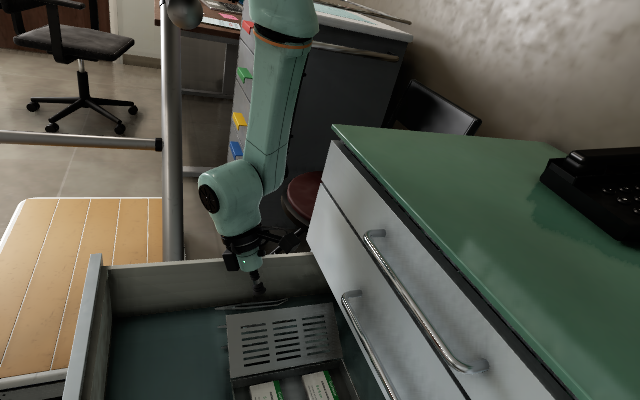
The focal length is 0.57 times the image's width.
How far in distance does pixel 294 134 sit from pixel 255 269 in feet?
2.387

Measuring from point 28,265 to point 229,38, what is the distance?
3.692ft

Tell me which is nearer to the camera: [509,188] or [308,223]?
[509,188]

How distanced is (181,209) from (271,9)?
0.665 m

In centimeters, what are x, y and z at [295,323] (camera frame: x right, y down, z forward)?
(-4.4, 22.0, 66.0)

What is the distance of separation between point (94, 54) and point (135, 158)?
53.5 cm

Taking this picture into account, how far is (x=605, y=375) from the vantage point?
0.925 ft

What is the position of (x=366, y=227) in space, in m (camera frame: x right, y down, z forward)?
(0.068, 0.040, 0.542)

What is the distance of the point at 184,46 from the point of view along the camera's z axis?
2.827 metres

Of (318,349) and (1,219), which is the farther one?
(1,219)

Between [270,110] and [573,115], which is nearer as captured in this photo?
[270,110]

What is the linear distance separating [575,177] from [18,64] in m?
3.452

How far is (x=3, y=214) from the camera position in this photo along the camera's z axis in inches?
54.70

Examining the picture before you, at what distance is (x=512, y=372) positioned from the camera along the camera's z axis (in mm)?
321

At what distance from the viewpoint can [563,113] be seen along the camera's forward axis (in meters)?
0.821

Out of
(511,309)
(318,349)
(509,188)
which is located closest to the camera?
(511,309)

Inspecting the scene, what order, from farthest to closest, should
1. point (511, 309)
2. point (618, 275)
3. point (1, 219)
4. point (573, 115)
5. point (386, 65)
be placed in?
point (1, 219), point (386, 65), point (573, 115), point (618, 275), point (511, 309)

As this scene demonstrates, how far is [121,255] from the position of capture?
115.8 cm

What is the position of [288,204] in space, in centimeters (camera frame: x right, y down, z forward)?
(-8.8, 1.3, 103.9)

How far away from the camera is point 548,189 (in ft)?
1.962

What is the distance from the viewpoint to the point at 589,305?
35.4cm

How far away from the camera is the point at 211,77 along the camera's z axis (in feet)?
9.904

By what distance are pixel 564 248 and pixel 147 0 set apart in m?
3.518
